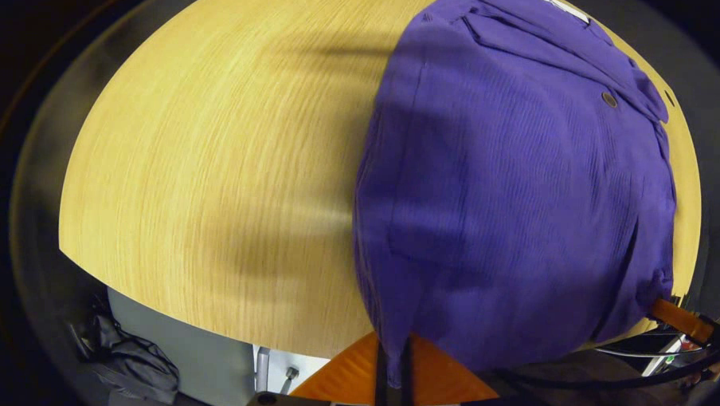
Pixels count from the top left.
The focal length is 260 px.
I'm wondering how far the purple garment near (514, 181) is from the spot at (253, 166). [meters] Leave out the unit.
0.165

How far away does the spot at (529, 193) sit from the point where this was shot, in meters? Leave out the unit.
0.136

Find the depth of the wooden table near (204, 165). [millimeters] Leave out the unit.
156

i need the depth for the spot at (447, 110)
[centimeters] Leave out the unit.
14.5

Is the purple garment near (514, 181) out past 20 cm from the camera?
No.

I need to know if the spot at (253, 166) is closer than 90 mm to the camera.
No.

